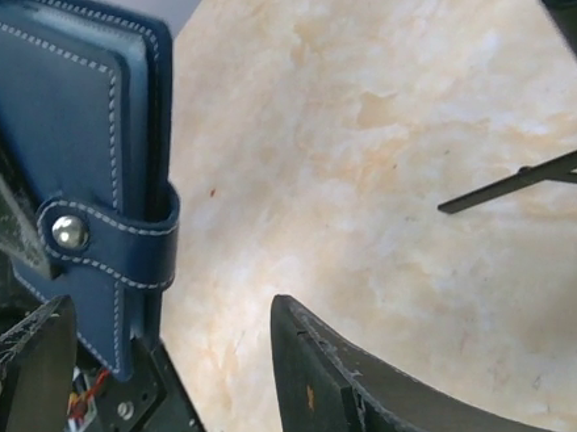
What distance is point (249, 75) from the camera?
0.522 metres

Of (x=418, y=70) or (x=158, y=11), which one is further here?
(x=158, y=11)

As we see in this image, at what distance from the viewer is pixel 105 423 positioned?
1.471 ft

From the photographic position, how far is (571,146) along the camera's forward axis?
31.6cm

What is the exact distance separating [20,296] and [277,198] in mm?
205

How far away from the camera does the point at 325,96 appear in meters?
0.447

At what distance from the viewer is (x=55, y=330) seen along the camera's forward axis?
0.373ft

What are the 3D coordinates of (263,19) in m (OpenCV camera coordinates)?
(-0.026, -0.185, 0.542)

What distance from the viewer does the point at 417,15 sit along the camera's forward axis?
1.375 ft

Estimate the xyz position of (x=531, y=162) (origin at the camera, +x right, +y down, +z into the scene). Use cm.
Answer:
(12.6, -2.8, 32.6)

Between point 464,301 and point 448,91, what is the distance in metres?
0.136

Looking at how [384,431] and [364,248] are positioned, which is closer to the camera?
[384,431]

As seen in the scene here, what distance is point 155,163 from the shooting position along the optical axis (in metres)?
0.138

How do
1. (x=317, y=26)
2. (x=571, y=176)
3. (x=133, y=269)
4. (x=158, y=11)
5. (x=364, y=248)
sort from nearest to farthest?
(x=133, y=269), (x=571, y=176), (x=364, y=248), (x=317, y=26), (x=158, y=11)

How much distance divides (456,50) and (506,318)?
0.580 ft

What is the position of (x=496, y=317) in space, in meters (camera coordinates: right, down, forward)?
(0.102, 0.051, 0.305)

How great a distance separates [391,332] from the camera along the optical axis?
33.7cm

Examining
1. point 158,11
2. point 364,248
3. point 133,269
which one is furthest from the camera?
point 158,11

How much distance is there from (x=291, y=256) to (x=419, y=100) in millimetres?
133

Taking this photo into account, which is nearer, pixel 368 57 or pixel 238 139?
pixel 368 57

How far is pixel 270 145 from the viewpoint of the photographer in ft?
1.534

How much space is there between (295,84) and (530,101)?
191 millimetres

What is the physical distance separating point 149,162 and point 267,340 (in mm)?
273
